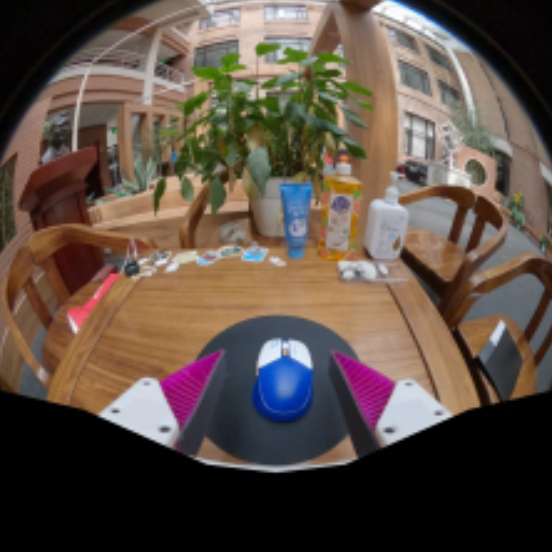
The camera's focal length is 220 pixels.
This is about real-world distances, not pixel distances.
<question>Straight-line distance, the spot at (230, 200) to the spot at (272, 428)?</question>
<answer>My estimate is 173.7 cm.</answer>
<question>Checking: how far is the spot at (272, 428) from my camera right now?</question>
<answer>The camera is 18.4 cm from the spot at (272, 428).</answer>
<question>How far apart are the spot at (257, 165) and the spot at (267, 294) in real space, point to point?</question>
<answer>The distance is about 45.0 cm.</answer>
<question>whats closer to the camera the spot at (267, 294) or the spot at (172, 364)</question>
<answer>The spot at (172, 364), by the look of it.</answer>
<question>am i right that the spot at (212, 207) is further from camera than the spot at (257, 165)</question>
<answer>Yes</answer>
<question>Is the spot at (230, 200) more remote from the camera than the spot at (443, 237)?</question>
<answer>Yes</answer>
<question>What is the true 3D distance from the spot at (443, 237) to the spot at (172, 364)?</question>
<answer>~142.7 cm</answer>
